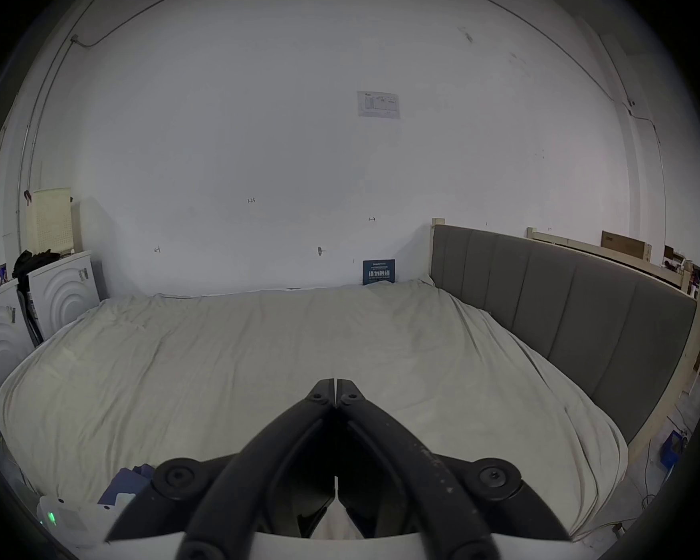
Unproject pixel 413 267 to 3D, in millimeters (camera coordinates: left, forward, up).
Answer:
(-359, 1252, 74)

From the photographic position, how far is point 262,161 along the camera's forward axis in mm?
994

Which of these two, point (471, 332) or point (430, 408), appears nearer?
point (430, 408)

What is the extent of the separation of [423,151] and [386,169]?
0.25m

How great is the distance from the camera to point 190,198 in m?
0.98

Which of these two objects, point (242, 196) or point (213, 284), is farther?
point (213, 284)

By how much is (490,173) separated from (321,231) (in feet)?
3.67

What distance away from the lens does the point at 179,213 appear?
0.99m

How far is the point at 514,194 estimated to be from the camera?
1.21 m

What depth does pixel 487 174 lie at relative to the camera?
3.789ft

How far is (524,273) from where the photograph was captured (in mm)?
513

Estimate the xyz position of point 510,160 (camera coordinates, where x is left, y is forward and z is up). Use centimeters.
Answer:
(-107.9, 114.0, 79.9)

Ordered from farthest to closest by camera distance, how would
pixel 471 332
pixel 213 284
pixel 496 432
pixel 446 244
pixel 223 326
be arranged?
pixel 213 284 → pixel 446 244 → pixel 223 326 → pixel 471 332 → pixel 496 432

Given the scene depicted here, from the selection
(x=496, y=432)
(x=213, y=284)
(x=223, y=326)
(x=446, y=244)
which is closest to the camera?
(x=496, y=432)

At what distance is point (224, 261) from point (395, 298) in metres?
0.90

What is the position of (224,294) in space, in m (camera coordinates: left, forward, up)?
(0.703, 1.147, -0.081)

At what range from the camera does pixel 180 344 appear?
1.867ft

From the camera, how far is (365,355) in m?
0.56

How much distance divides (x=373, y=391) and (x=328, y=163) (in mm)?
1032

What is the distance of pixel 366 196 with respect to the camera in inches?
43.97

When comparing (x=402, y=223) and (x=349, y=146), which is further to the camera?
(x=402, y=223)

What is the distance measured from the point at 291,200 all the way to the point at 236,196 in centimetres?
29.5

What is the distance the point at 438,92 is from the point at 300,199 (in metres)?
1.05
